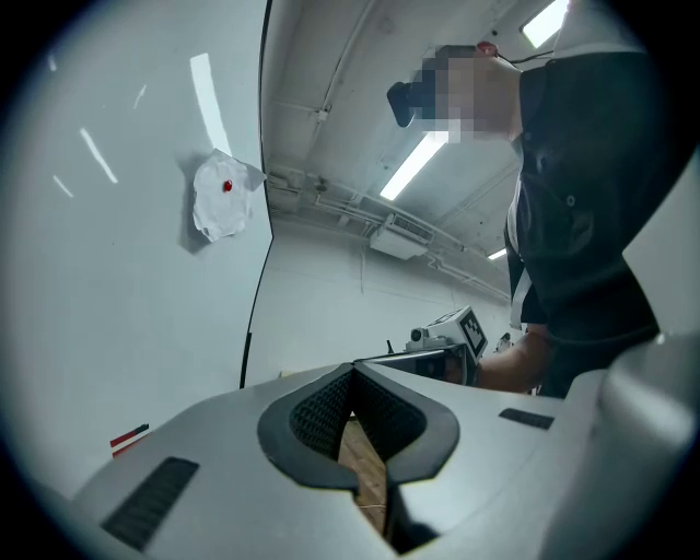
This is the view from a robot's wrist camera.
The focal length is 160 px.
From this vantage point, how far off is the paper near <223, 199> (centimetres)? 33.6 centimetres.
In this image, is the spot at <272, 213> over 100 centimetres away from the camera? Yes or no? Yes.
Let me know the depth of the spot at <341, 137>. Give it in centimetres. 160.6 centimetres.
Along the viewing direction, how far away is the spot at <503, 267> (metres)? 3.658 metres.
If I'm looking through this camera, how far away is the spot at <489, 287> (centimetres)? 395.6 centimetres.
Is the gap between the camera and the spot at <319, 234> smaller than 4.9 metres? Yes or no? Yes.
